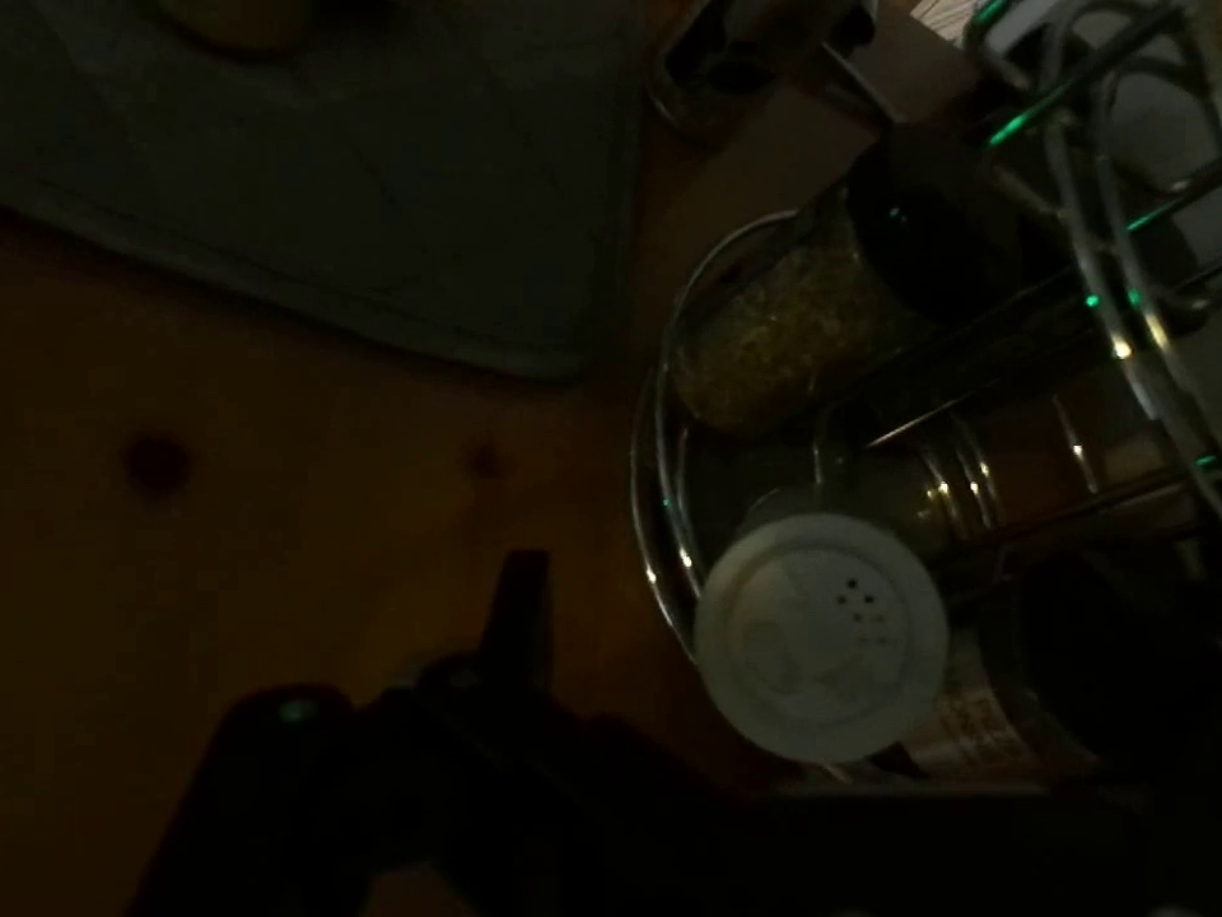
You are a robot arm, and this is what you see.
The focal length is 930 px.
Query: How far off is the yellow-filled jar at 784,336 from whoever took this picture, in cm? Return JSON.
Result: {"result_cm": 21.5}
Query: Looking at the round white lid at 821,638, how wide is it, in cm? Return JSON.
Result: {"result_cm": 4.7}
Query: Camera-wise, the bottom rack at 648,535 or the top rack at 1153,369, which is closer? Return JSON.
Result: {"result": "top rack"}
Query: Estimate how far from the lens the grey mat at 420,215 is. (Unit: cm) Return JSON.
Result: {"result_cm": 25.2}
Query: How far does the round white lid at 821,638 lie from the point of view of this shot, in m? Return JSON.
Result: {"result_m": 0.174}
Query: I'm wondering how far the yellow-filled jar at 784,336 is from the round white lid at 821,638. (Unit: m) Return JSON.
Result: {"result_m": 0.075}
